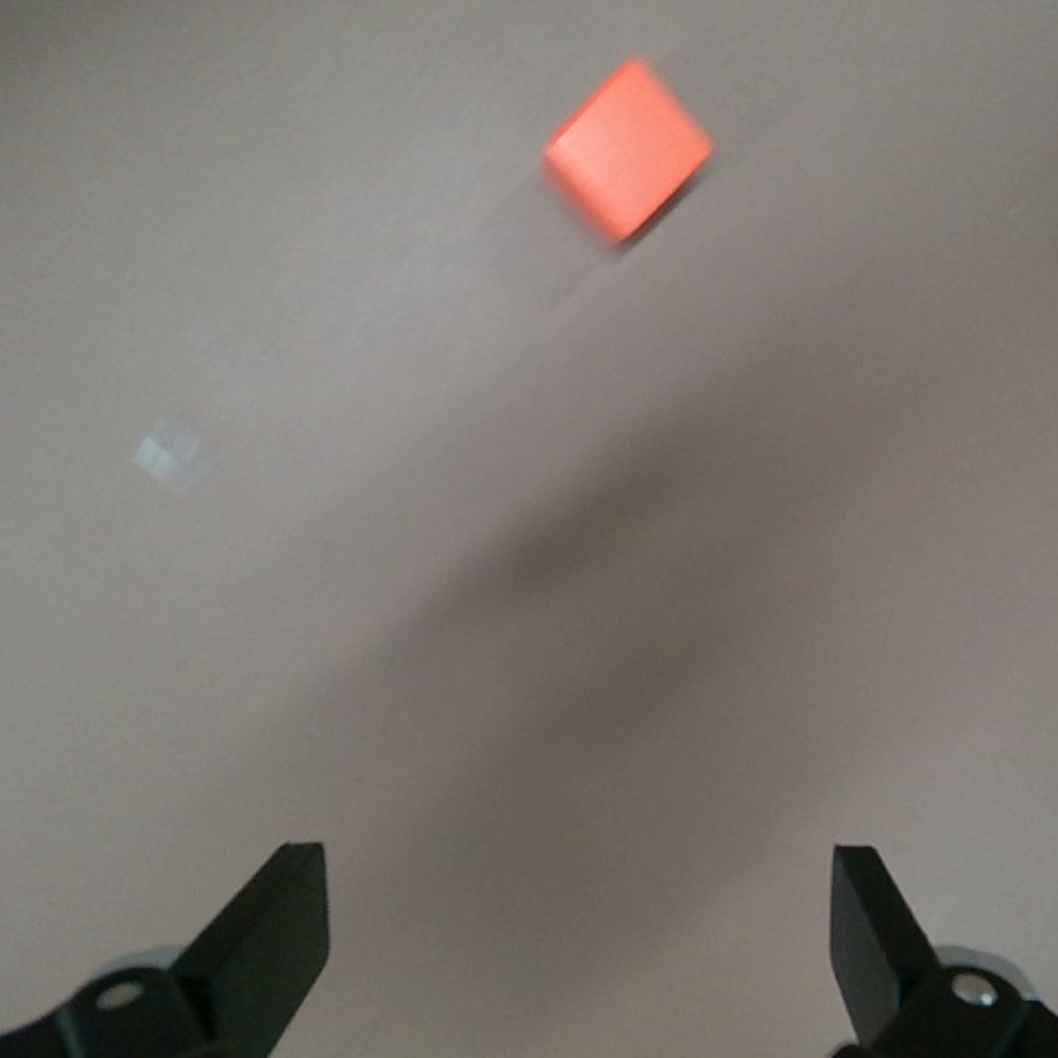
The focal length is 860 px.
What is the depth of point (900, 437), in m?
0.450
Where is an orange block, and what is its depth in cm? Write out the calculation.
Location: (633, 144)
Opposite edges: (573, 199), (678, 102)
Apparent size = sqrt((678 - 573)^2 + (199 - 102)^2) = 143 px
True size: about 5.8 cm
Distance from the camera = focal length * true size / apparent size = 860 * 5.8 / 143 = 34.9 cm
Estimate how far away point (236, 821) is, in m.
0.435
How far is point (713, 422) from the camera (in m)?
0.431
